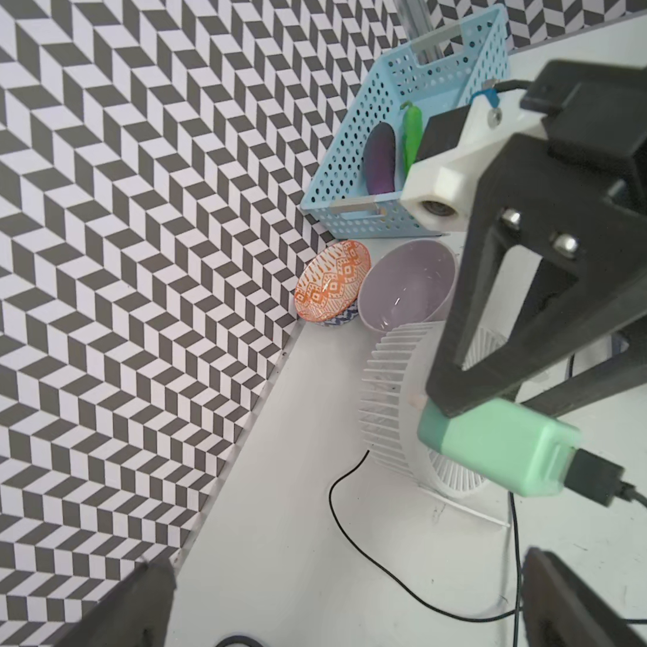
[request] Is the pointing axis of your fingers within 5 centimetres of the white desk fan at 399,399?
[reply] no
[request] How much distance separates the camera from the white desk fan at 399,399? Round it. Spell it out.
[reply] twenty-eight centimetres
[request] What side-to-side motion aligns the claw with the purple bowl at 408,287? Round it. Spell it out.
[reply] right twelve centimetres
